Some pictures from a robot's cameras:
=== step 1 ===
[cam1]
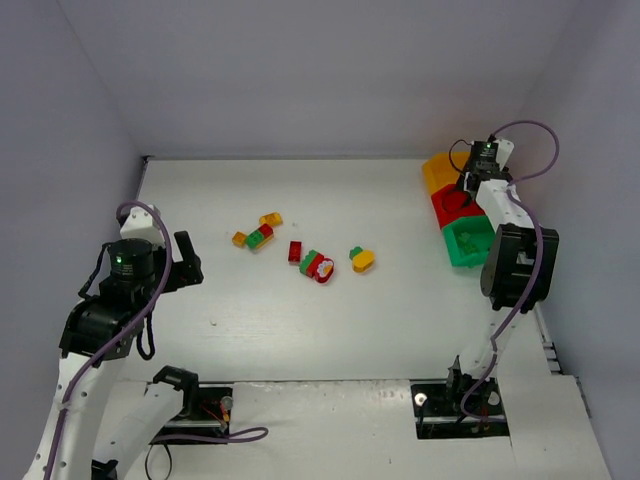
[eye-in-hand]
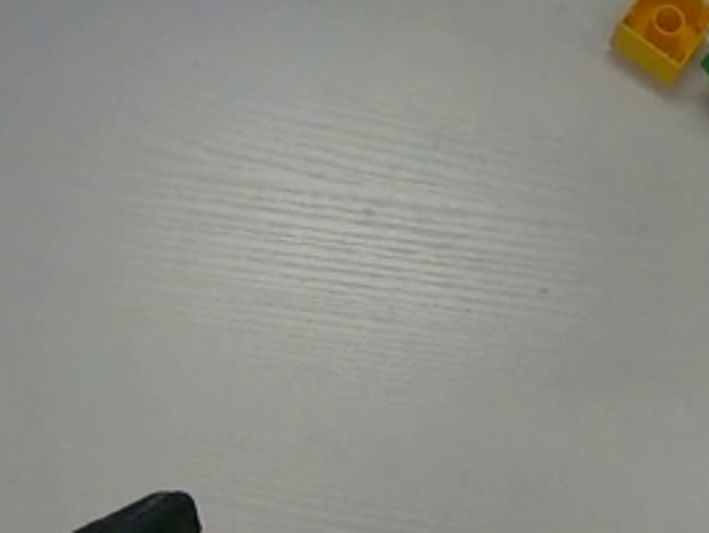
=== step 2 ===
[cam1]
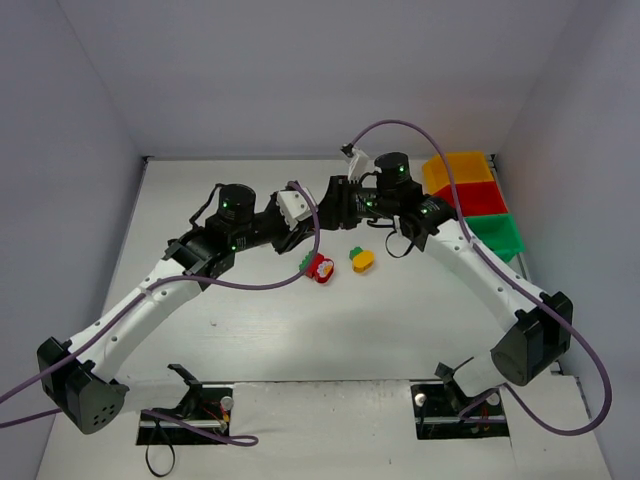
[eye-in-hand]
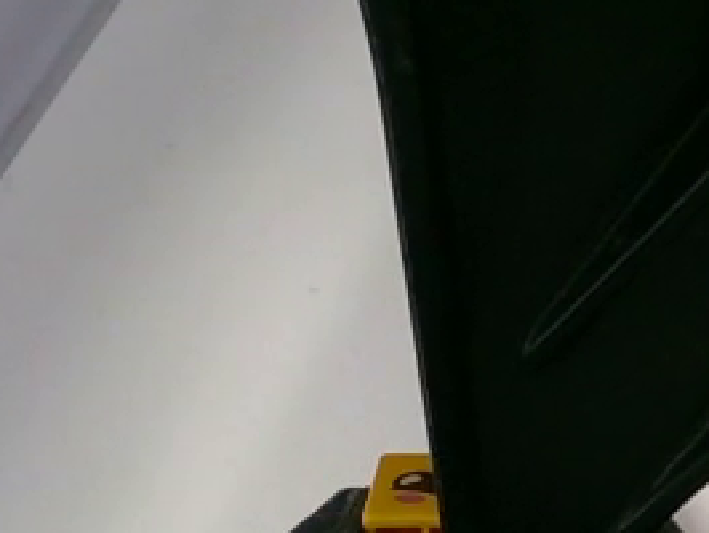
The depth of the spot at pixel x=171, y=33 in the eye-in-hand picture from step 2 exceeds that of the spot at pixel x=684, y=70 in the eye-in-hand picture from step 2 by 0.537 m.
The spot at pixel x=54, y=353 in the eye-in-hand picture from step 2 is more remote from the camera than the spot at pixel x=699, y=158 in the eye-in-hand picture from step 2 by 0.464 m.
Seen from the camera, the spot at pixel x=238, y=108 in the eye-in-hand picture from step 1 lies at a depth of 0.440 m.
